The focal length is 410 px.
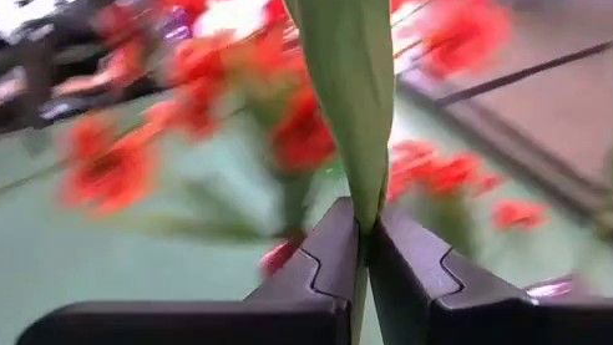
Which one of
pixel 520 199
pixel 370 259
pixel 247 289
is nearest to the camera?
pixel 370 259

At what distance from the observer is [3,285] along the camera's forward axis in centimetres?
42.6

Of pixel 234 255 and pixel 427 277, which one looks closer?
pixel 427 277

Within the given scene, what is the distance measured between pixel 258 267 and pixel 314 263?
1.223 feet

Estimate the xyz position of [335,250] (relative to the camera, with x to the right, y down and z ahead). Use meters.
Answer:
(0.005, 0.014, 0.074)

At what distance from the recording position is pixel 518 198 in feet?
1.557

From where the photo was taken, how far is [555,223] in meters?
0.447

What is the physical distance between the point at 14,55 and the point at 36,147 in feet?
1.085

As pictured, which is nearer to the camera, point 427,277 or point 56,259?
point 427,277

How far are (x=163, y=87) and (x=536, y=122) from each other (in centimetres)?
186.5

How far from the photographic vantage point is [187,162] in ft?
1.804

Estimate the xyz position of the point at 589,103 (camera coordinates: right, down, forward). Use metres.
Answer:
(1.496, -0.359, 2.011)

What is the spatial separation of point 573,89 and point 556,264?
217.5 cm

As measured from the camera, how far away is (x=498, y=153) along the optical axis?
52.1cm

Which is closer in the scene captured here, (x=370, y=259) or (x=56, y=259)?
(x=370, y=259)

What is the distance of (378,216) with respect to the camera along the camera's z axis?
9.1 cm

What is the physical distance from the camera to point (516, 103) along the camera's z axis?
2035 millimetres

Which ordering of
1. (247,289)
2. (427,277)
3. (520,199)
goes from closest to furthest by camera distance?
(427,277) < (247,289) < (520,199)

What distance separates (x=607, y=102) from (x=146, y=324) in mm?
2581

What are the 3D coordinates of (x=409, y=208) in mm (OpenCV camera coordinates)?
(122, 42, 473)

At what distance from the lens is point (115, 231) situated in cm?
47.1

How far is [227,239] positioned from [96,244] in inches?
5.62

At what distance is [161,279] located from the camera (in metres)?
0.424
